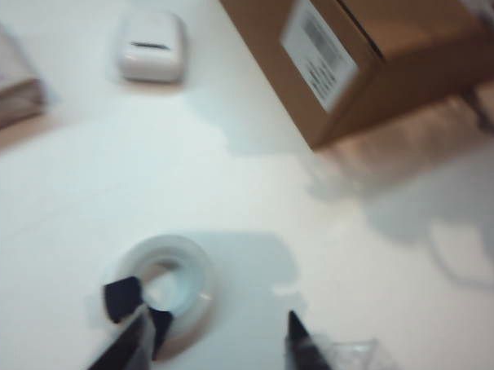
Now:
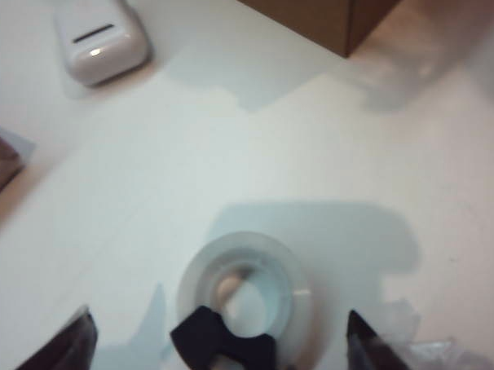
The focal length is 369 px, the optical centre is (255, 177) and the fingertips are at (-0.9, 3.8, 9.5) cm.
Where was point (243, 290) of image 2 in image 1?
[165, 276]
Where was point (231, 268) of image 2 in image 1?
[164, 259]
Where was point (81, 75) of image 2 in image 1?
[124, 68]
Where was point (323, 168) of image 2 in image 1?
[261, 217]
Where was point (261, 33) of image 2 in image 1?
[266, 106]
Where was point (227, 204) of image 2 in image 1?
[182, 215]
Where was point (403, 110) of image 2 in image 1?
[329, 204]
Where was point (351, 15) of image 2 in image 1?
[328, 130]
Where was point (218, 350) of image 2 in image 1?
[131, 310]
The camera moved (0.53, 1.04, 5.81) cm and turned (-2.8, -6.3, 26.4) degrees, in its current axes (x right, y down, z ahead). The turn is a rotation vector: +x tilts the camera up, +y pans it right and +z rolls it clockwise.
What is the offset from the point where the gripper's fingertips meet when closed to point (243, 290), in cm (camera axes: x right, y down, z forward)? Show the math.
Match in image 1: (165, 276)
Lens distortion: small, but the point shifts too little to triangulate reliably
Estimated depth ≈ 15.0 cm
Right of the camera = (x - centre x) · depth / focal length = (243 - 255) · 15.0 / 369 = -0.5 cm
Down from the camera = (y - centre y) · depth / focal length = (290 - 177) · 15.0 / 369 = 4.6 cm
From the fingertips = (right, down, depth) - fingertips = (-0.5, 4.6, 15.0) - (-0.9, 3.8, 9.5) = (0.4, 0.8, 5.5) cm
Would the fingertips close on that exact spot? no
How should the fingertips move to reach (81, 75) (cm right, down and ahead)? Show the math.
Match in image 1: (124, 68)
Lens distortion: small
Without the rotation = (124, 68) rotated by (2.8, 6.3, -26.4) degrees = (128, 113)
Shift in x = 128 - 81 = 47 px
Pixels from centre = 128 - 255 = -127 px
Depth = (focal length · move right - pixels from centre · move ahead) / shift = (369 · 0.53 - (-127) · 5.81) / 47 = (195.57 - (-737.87)) / 47 = 933.44 / 47 = 19.9 cm
Right of the camera = (x - centre x) · depth / focal length = (81 - 255) · 19.9 / 369 = -9.4 cm
Down from the camera = (y - centre y) · depth / focal length = (75 - 177) · 19.9 / 369 = -5.5 cm
From the fingertips = (right, down, depth) - fingertips = (-9.4, -5.5, 19.9) - (-0.9, 3.8, 9.5) = (-8.5, -9.3, 10.4) cm
Would the fingertips close on that exact spot? no
